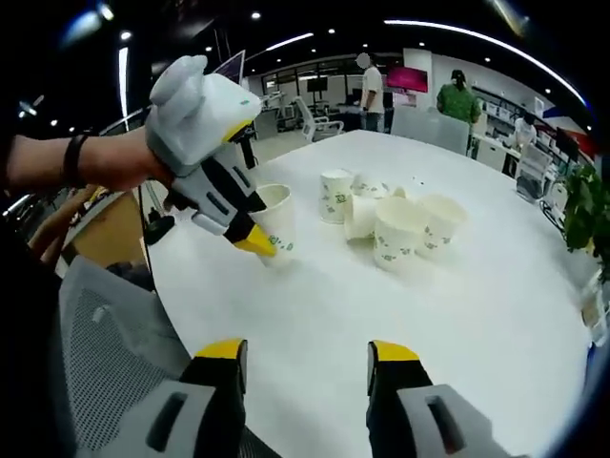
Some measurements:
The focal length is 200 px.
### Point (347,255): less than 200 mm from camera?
No.

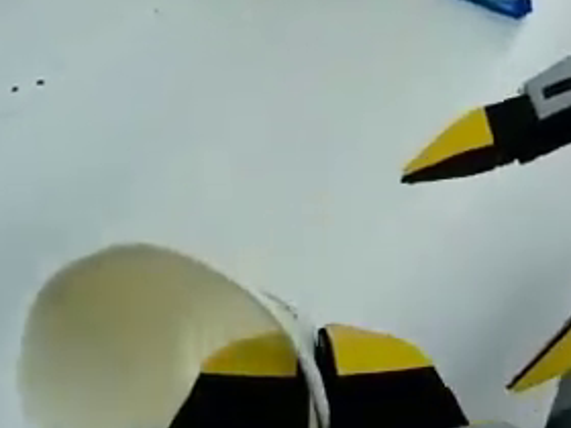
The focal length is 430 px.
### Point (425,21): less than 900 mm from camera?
Yes.

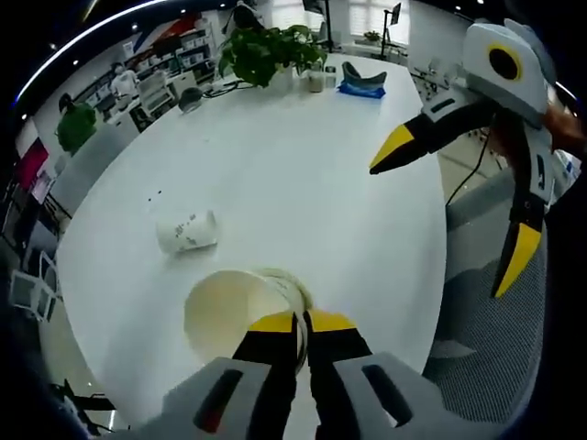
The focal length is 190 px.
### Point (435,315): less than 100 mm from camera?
No.

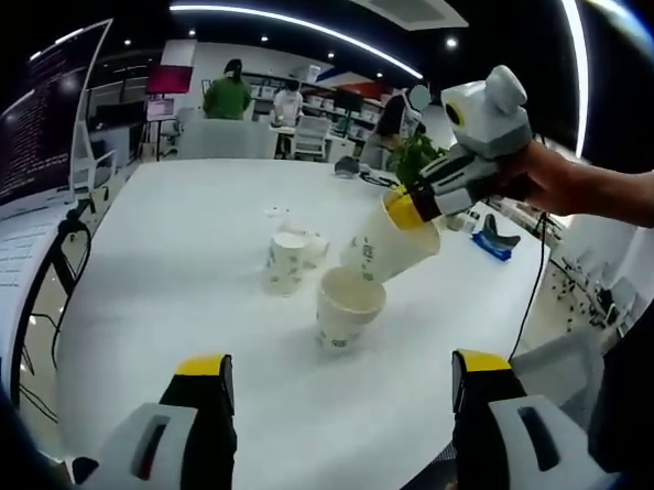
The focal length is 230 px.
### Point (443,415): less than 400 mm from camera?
Yes.

